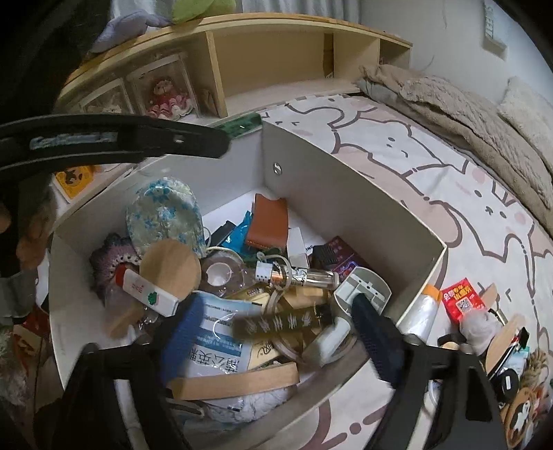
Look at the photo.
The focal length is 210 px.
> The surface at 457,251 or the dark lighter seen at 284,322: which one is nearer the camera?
The dark lighter seen at 284,322
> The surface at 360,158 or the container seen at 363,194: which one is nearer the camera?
The container seen at 363,194
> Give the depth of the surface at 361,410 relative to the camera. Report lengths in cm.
13.7 cm
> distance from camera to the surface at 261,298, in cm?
19.0 cm
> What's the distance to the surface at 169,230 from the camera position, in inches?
8.5 in
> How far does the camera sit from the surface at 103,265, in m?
0.195 m
